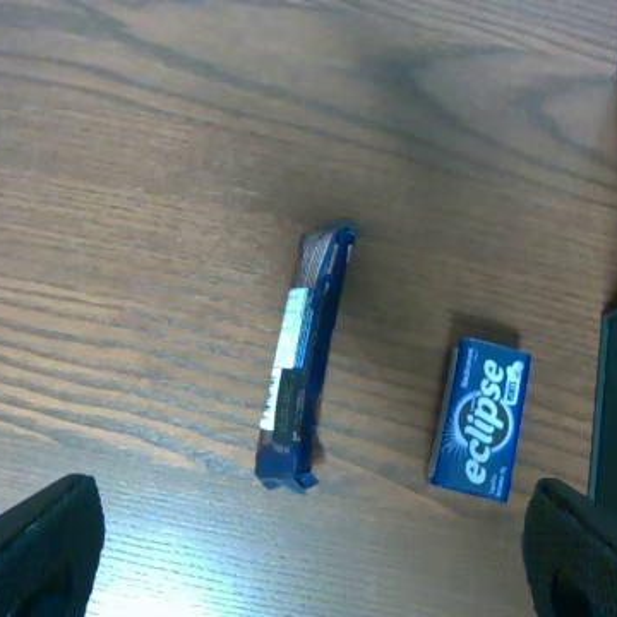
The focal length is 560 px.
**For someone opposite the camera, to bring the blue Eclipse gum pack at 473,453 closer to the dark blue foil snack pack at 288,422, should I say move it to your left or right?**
Right

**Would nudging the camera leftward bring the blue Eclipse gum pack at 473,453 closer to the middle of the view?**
No

